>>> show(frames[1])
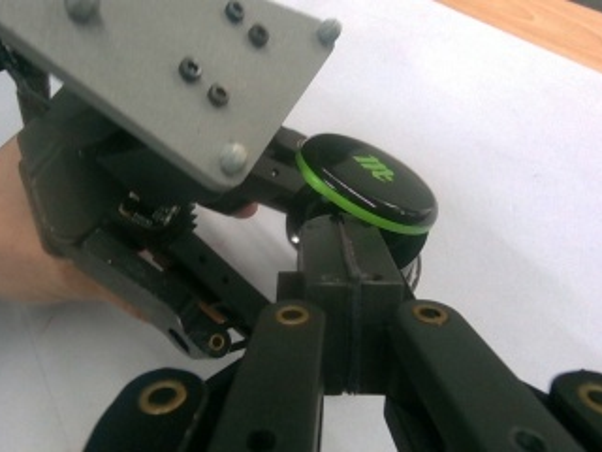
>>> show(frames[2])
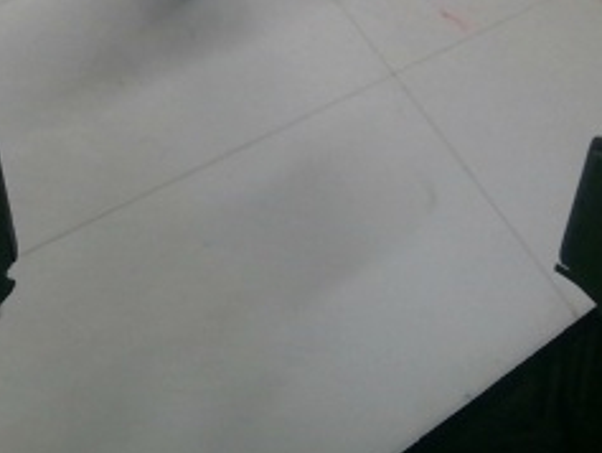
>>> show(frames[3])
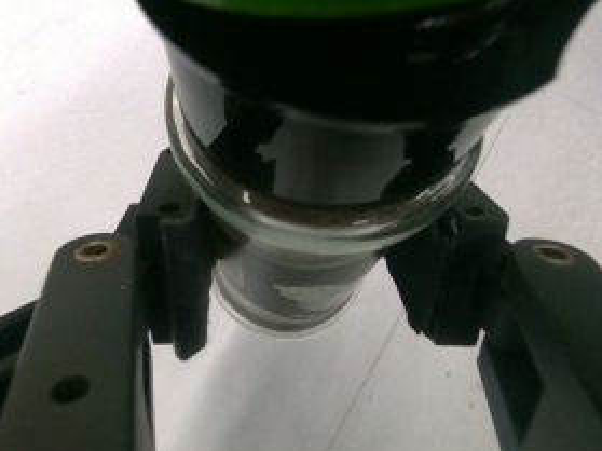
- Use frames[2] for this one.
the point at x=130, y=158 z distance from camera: 18 cm
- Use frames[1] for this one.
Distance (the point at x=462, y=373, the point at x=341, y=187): 7 cm
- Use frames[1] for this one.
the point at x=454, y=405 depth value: 6 cm
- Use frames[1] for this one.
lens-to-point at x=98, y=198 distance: 9 cm
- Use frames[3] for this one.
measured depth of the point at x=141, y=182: 19 cm
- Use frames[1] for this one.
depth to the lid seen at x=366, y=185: 13 cm
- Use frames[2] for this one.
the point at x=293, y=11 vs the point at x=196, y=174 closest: the point at x=196, y=174
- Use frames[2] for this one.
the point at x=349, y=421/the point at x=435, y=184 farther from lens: the point at x=435, y=184
